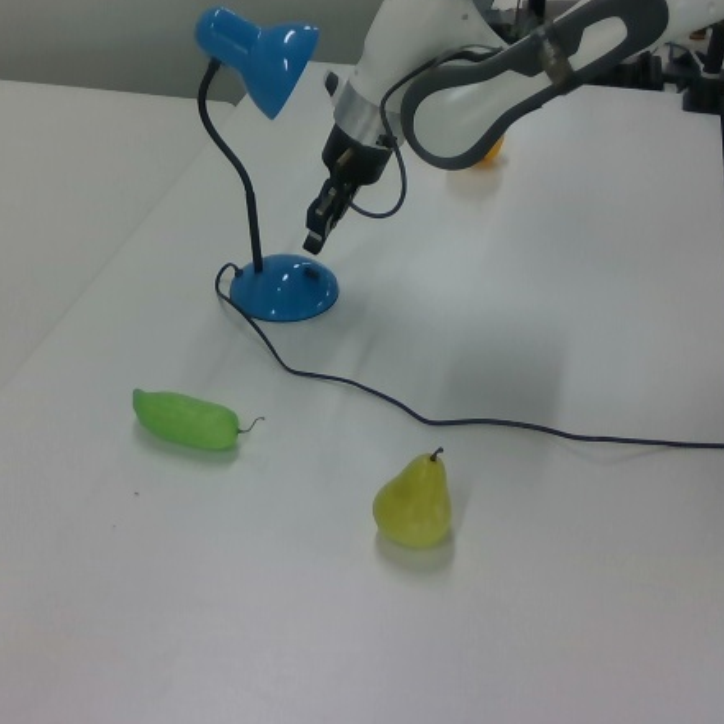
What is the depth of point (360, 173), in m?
1.12
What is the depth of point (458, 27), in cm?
101.0
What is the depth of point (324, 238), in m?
1.22
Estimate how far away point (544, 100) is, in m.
0.92
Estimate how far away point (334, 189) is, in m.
1.14
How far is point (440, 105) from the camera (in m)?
0.94
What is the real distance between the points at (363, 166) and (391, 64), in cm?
12.6
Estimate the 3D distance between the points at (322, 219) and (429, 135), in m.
0.21
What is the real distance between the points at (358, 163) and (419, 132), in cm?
15.4
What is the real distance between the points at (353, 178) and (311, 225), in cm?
8.8
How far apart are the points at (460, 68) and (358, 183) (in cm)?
21.5
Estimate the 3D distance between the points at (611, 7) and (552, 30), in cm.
5.2
